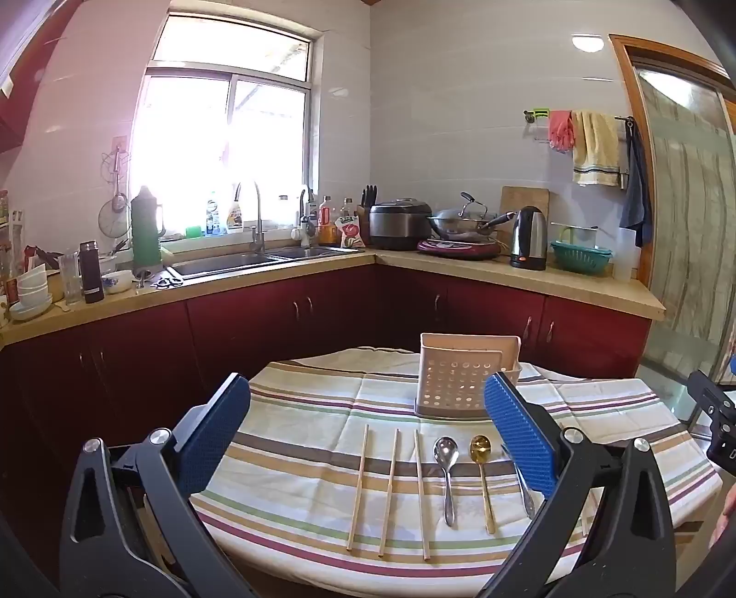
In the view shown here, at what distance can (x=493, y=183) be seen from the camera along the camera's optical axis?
1.30 m

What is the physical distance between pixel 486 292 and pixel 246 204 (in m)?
1.23

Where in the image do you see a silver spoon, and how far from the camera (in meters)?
(447, 474), 0.342 meters

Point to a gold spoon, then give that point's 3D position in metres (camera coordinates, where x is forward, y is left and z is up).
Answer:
(483, 479), at (0.326, -0.169, -0.266)

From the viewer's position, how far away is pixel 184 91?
3.175ft

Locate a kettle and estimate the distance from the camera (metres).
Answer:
[528, 237], 0.879 metres

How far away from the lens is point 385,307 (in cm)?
123.7

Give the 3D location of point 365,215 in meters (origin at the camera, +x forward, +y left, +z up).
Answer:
(1.496, 0.014, 0.439)

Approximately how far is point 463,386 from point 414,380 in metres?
0.17

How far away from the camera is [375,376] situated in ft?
2.04

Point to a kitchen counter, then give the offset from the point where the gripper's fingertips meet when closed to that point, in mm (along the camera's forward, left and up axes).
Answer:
(528, 275), offset (672, -515, 102)

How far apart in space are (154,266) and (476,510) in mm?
1190

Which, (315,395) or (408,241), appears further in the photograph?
(408,241)

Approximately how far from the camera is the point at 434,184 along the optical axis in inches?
61.15

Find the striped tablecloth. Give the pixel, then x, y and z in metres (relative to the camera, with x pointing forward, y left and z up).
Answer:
(294, 414), at (0.481, 0.136, -0.217)

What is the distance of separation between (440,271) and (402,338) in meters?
0.36

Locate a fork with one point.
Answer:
[525,487]

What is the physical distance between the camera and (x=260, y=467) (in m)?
0.35

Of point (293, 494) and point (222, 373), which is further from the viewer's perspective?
point (222, 373)

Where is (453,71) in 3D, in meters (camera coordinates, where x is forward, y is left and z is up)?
(1.244, -0.513, 1.354)

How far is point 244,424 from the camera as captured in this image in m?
0.44

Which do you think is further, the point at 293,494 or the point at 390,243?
the point at 390,243

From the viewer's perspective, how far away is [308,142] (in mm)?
1581
